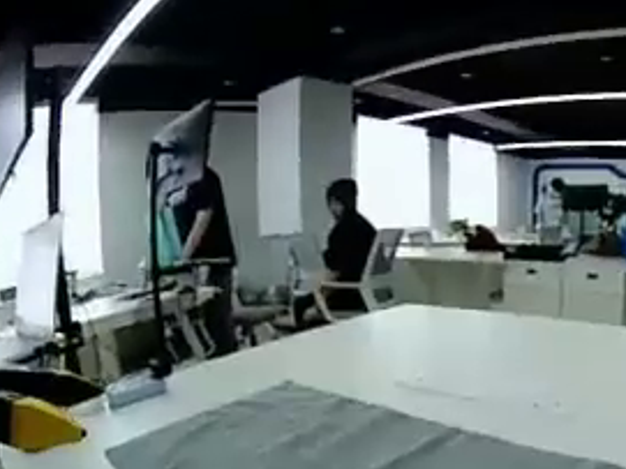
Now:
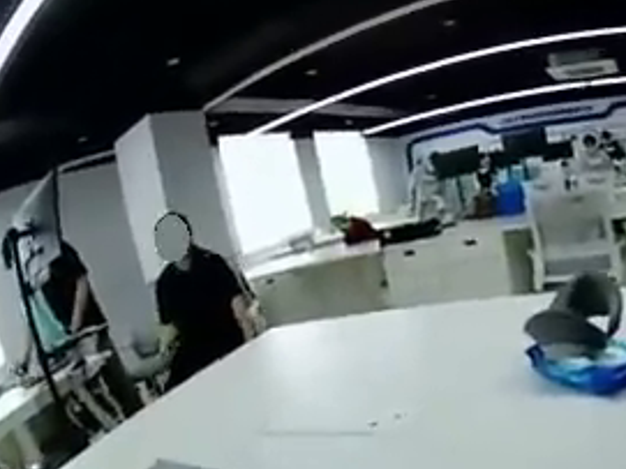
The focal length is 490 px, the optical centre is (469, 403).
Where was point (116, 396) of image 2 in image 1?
[211, 332]
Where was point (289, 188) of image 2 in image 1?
[416, 182]
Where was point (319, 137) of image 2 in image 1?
[454, 140]
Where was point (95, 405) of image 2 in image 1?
[192, 334]
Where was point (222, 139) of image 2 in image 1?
[362, 119]
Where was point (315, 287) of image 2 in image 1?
[428, 282]
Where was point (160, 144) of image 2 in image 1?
[306, 107]
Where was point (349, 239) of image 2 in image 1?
[471, 245]
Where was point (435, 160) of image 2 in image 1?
[561, 190]
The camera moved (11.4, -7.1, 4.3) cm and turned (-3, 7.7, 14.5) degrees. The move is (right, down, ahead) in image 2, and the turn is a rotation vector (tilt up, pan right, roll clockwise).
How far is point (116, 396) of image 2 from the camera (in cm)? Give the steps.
Same point in image 1: (211, 332)
Lens distortion: too large to triangulate
Depth ~ 217.6 cm
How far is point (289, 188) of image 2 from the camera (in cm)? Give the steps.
Same point in image 1: (416, 182)
Lens distortion: too large to triangulate
Depth ~ 540.7 cm
